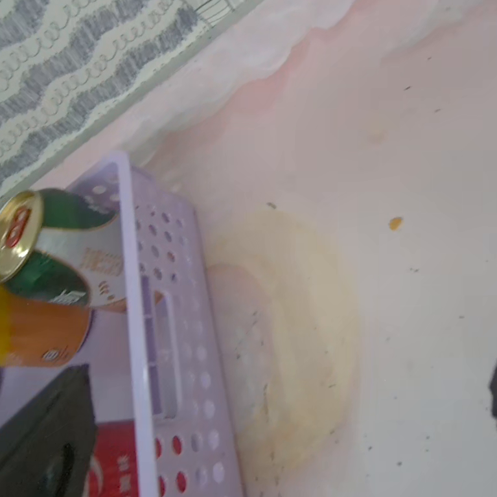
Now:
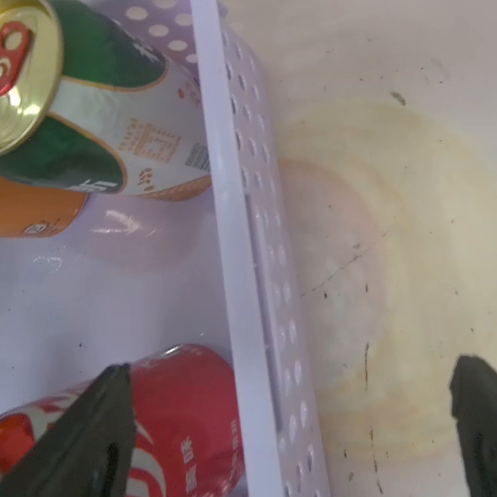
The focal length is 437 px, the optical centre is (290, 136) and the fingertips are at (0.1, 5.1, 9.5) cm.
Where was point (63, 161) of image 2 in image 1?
[44, 278]
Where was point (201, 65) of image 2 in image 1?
[122, 207]
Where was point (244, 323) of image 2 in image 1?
[137, 355]
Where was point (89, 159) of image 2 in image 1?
[61, 275]
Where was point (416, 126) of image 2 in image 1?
[283, 220]
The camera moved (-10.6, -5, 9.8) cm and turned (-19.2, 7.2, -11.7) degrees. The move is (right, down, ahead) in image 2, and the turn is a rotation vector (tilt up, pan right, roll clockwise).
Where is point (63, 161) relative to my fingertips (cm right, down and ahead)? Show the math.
Match in image 1: (44, 278)
Lens distortion: small
Without the rotation = (44, 278) rotated by (19.2, -7.2, 11.7) degrees = (-35, 73)
Shift in x = -35 - 63 = -98 px
Pixels from centre = -35 - 290 = -325 px
Depth = (focal length · move right - pixels from centre · move ahead) / shift = (437 · (-10.6) - (-325) · 9.8) / (-98) = (-4632.2 - (-3185)) / (-98) = -1447.2 / (-98) = 14.8 cm
Right of the camera = (x - centre x) · depth / focal length = (63 - 290) · 14.8 / 437 = -7.7 cm
Down from the camera = (y - centre y) · depth / focal length = (161 - 136) · 14.8 / 437 = 0.8 cm
From the fingertips = (right, down, depth) - fingertips = (-7.7, 0.8, 14.8) - (0.1, 5.1, 9.5) = (-7.8, -4.3, 5.3) cm
Between the fingers? no
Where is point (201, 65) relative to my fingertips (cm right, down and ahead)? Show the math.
Match in image 1: (122, 207)
Lens distortion: small
Without the rotation = (122, 207) rotated by (19.2, -7.2, 11.7) degrees = (56, 15)
Shift in x = 56 - 201 = -145 px
Pixels from centre = 56 - 290 = -234 px
Depth = (focal length · move right - pixels from centre · move ahead) / shift = (437 · (-10.6) - (-234) · 9.8) / (-145) = (-4632.2 - (-2293.2)) / (-145) = -2339 / (-145) = 16.1 cm
Right of the camera = (x - centre x) · depth / focal length = (201 - 290) · 16.1 / 437 = -3.3 cm
Down from the camera = (y - centre y) · depth / focal length = (65 - 136) · 16.1 / 437 = -2.6 cm
From the fingertips = (right, down, depth) - fingertips = (-3.3, -2.6, 16.1) - (0.1, 5.1, 9.5) = (-3.4, -7.7, 6.6) cm
Between the fingers? no
